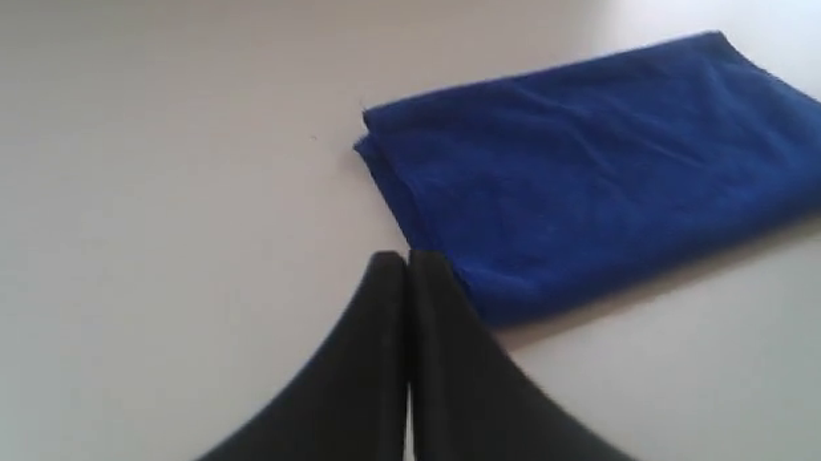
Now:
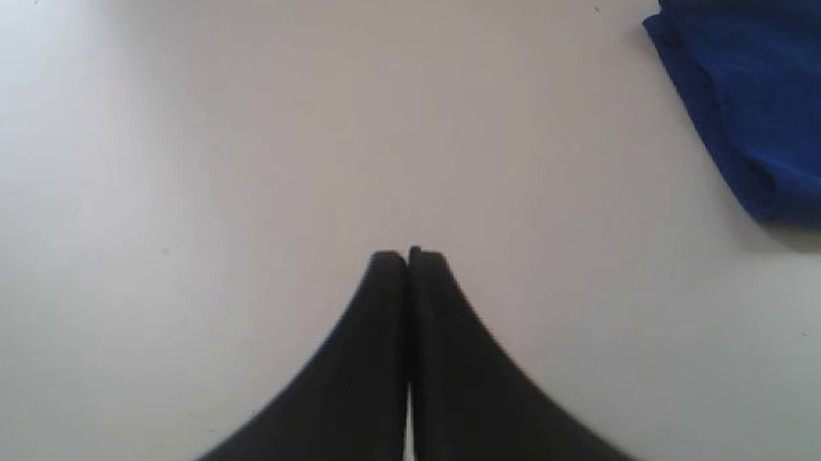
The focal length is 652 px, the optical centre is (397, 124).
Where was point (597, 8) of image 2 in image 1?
[313, 136]
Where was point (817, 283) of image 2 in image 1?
hidden
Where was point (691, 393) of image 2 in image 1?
out of view
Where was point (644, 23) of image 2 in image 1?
[355, 145]
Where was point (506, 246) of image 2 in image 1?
[231, 418]
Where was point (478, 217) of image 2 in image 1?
[200, 391]
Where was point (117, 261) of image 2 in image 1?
out of view
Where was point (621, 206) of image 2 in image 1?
hidden
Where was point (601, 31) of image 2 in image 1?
[317, 158]
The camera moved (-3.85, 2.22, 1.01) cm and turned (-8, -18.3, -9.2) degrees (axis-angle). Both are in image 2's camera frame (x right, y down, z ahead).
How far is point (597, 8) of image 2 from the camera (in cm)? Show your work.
Same point in image 1: (313, 136)
Lens distortion: small
With the camera's turn undone = (313, 136) rotated by (8, 18.3, 9.2) degrees = (530, 47)
Disparity in x = 530 - 597 = -67 px
Pixels from centre = 530 - 397 = 133 px
Depth = (focal length * move right - pixels from centre * move ahead) / disparity = (652 * (-3.85) - 133 * 1.01) / (-67) = (-2510.2 - 134.33) / (-67) = -2644.53 / (-67) = 39.5 cm
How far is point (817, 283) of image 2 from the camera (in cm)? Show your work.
Same point in image 1: hidden, so can't triangulate
Depth by eye ~ 25.7 cm
